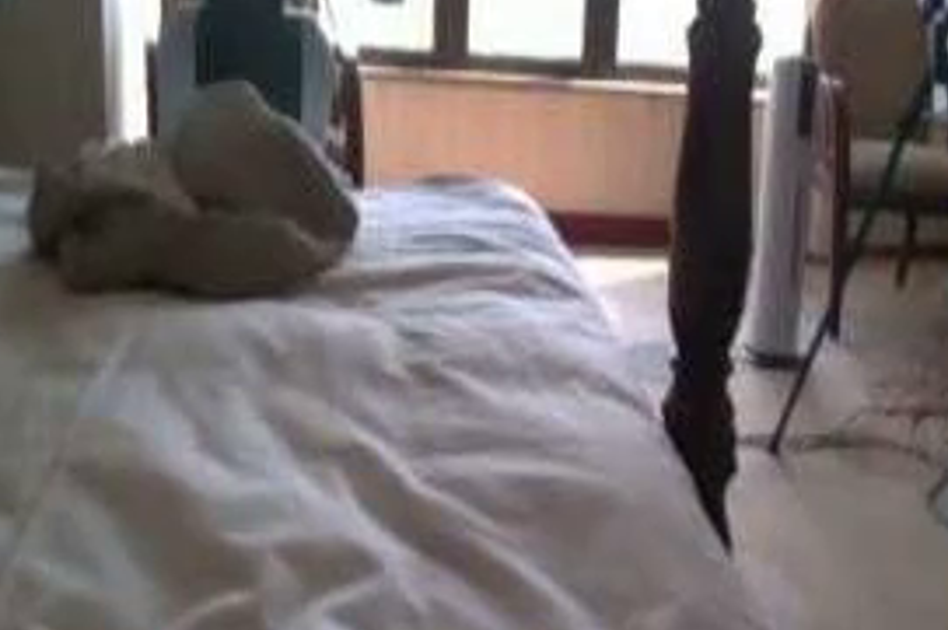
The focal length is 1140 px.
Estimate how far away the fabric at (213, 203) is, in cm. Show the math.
Real size ≈ 28.9 cm
Edges: (63, 276), (318, 154)
Apparent size = √((318 − 63)² + (276 − 154)²) = 283 px
Distance from the camera = focal length × real size ÷ apparent size = 1140 × 28.9 ÷ 283 = 116.4 cm
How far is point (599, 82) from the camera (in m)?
4.518
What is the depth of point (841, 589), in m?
2.135
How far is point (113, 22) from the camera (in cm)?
331.9
